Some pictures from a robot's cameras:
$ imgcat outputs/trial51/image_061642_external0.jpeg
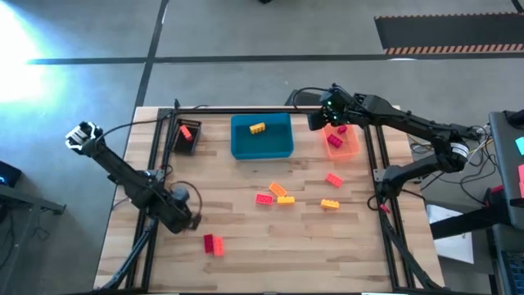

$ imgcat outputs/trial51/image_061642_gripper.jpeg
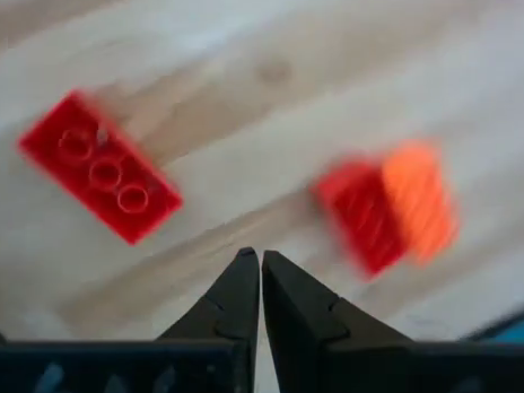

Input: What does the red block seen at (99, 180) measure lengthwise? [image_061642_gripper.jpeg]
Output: 6.6 cm
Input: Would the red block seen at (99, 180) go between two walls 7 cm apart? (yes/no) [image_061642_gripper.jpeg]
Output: yes
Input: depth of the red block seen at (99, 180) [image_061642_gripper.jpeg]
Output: 15.4 cm
